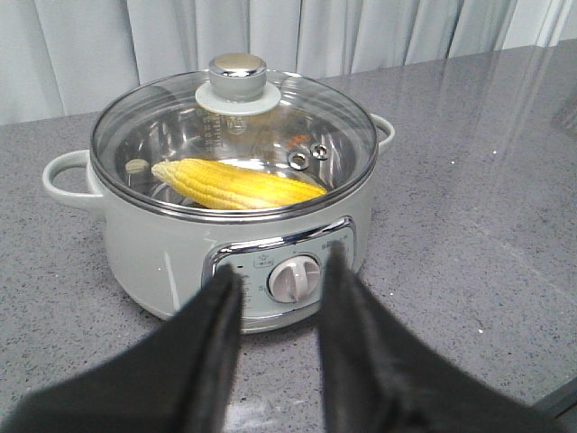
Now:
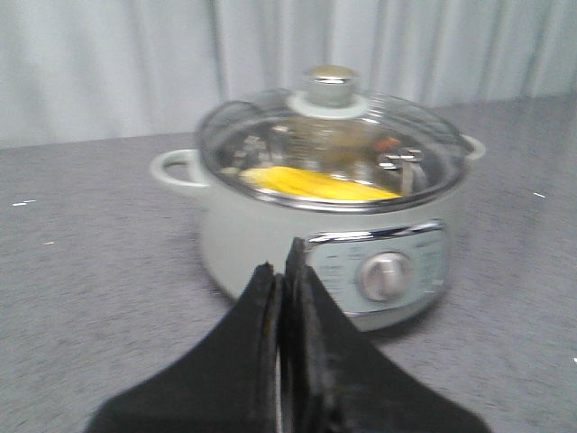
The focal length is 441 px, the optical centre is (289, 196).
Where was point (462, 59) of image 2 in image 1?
[382, 21]
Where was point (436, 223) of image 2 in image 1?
[346, 220]
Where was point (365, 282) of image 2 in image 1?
[274, 288]
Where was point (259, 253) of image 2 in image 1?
[166, 266]
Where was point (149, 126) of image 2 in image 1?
[50, 107]
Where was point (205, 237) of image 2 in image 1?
[109, 246]
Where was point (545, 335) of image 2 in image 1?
[452, 309]
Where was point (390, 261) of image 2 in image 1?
[299, 264]
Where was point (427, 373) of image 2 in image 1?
hidden
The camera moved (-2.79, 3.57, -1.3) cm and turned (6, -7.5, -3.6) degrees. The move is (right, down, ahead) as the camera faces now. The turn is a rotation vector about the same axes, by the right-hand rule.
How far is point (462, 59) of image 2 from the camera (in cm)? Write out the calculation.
In image 1: (382, 21)
Lens distortion: small
Without the rotation = (382, 21) rotated by (-6, 7.5, 3.6) degrees = (450, 75)
Parallax in y = 75 − 59 = 16 px
Pixels from centre = 75 − 196 = -121 px
Depth = (focal length × move down − pixels from centre × move ahead) / parallax = (441 × 3.57 − (-121) × (-1.3)) / 16 = (1574.37 − 157.3) / 16 = 1417.07 / 16 = 88.6 cm
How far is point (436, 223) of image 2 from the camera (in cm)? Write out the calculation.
In image 1: (346, 220)
Lens distortion: small
Without the rotation = (346, 220) rotated by (-6, 7.5, 3.6) degrees = (404, 274)
Parallax in y = 274 − 223 = 51 px
Pixels from centre = 274 − 196 = 78 px
Depth = (focal length × move down − pixels from centre × move ahead) / parallax = (441 × 3.57 − 78 × (-1.3)) / 51 = (1574.37 − (-101.4)) / 51 = 1675.77 / 51 = 32.9 cm
